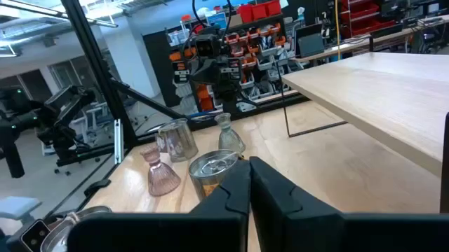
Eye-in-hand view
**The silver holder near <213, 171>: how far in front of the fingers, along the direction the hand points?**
6.9 in

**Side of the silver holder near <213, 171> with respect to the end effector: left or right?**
left

